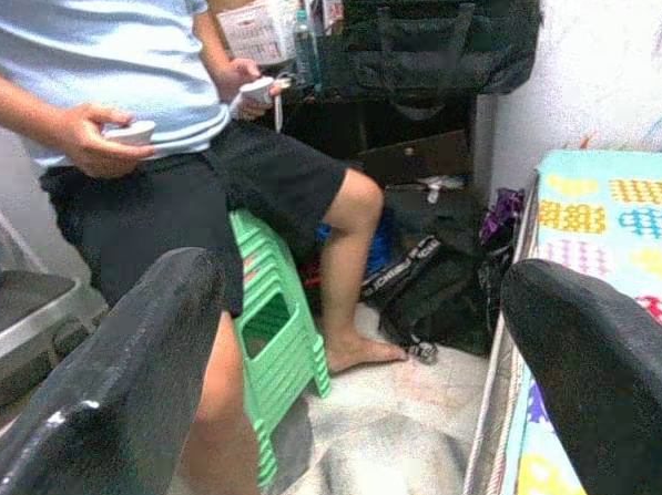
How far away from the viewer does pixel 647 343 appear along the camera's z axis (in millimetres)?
64

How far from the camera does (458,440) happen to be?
3.218 feet

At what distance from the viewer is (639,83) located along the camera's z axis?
1.209 metres

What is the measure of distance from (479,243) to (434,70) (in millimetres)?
445

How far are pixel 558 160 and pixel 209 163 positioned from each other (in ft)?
3.193

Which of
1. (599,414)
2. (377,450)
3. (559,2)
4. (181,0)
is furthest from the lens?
(559,2)

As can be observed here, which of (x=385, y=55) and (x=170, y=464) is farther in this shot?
(x=385, y=55)

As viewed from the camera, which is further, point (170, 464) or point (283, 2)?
point (283, 2)

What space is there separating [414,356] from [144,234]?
814mm

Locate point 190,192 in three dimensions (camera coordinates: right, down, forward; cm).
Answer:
(-22.3, -8.8, 71.7)

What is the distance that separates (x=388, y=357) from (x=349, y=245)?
346 millimetres

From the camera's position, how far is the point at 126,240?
0.630 meters

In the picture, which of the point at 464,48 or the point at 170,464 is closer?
the point at 170,464

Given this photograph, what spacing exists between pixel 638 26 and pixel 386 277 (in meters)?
0.936

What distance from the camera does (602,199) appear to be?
1.017 meters

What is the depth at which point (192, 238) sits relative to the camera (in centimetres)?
66.4

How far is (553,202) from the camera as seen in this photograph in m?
1.027

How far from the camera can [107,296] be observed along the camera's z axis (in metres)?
0.621

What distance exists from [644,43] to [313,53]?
0.882 m

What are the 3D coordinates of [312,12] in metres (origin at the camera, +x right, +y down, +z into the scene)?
(-0.055, -0.678, 1.296)

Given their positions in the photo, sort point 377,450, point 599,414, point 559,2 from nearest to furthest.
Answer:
point 599,414, point 377,450, point 559,2

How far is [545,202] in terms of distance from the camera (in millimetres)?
1031

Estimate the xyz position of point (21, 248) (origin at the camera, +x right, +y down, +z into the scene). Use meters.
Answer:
(-0.767, 0.003, 1.124)
